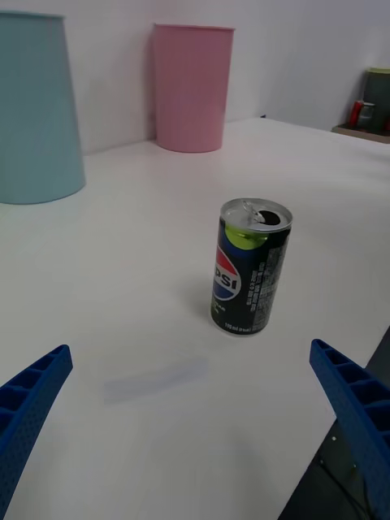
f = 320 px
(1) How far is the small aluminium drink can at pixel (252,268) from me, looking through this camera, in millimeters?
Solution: About 230mm from the camera.
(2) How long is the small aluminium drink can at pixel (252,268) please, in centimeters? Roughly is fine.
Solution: Around 11cm, longest side.
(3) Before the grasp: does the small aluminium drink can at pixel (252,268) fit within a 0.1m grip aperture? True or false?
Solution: true
